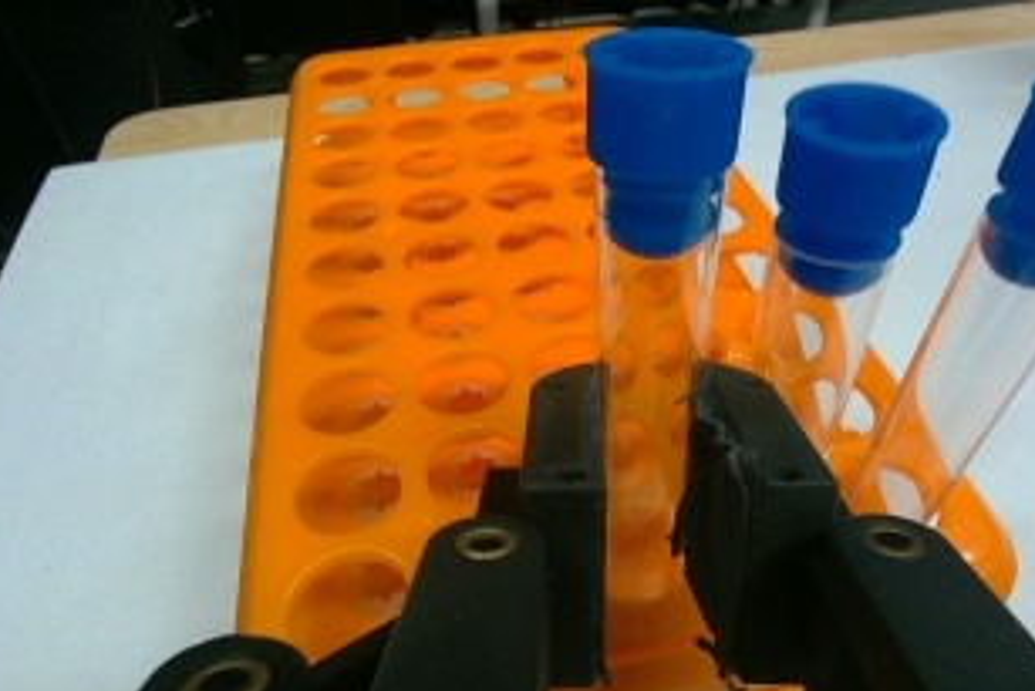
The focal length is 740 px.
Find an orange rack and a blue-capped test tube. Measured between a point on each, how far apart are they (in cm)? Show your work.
Orange rack: pixel (436, 251), depth ~ 18.1 cm
Blue-capped test tube: pixel (868, 129), depth ~ 7.8 cm
Difference across the image ~ 6.6 cm
Depth difference = 18.1 - 7.8 = 10.3 cm
Total distance = sqrt(difference across the image**2 + depth difference**2) = sqrt(6.6**2 + 10.3**2) = 12.2 cm
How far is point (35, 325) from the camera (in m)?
0.236
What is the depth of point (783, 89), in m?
0.347
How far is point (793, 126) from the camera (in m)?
0.076
